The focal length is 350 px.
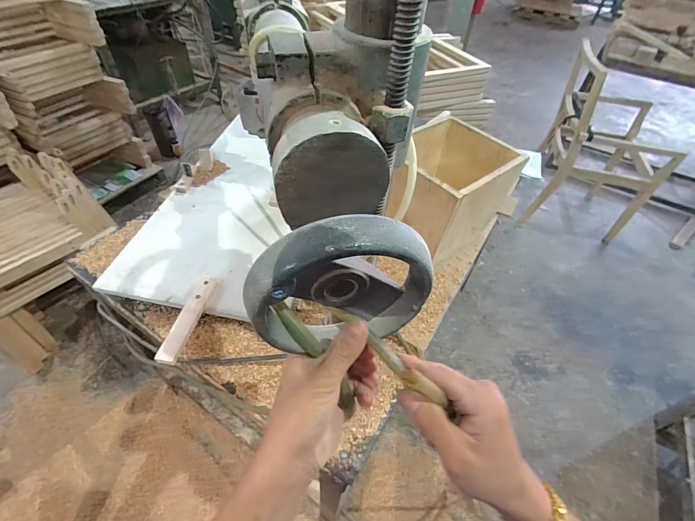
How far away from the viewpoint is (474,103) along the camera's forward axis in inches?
74.14

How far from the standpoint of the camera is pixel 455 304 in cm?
170.4

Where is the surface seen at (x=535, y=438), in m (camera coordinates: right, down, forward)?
(0.750, 0.708, 1.387)

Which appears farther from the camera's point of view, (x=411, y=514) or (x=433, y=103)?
(x=433, y=103)

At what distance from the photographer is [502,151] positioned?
30.69 inches

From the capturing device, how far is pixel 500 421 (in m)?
0.245

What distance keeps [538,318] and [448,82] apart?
128.1 centimetres

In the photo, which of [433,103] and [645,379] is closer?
[645,379]

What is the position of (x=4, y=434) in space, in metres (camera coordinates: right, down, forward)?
(-1.277, 0.647, 1.300)

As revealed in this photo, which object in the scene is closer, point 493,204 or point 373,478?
point 493,204

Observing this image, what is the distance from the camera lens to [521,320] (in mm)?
1672

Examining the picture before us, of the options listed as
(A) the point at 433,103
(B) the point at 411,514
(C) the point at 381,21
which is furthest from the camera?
(A) the point at 433,103

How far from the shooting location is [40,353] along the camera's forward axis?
140.8 centimetres

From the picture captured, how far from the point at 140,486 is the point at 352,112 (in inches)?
57.37

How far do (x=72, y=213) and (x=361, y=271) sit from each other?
146.0 cm

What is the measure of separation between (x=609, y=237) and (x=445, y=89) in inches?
50.85

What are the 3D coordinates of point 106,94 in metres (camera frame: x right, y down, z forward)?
(-1.221, -0.843, 1.768)

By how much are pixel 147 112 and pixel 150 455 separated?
1.928 metres

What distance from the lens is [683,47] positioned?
1938 mm

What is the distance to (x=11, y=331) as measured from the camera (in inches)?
51.61

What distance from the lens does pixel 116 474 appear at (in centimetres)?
121.1

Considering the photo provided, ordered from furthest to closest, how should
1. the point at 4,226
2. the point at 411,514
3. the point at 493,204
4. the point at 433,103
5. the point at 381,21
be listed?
the point at 433,103
the point at 4,226
the point at 411,514
the point at 493,204
the point at 381,21

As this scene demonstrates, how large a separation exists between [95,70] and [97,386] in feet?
4.800
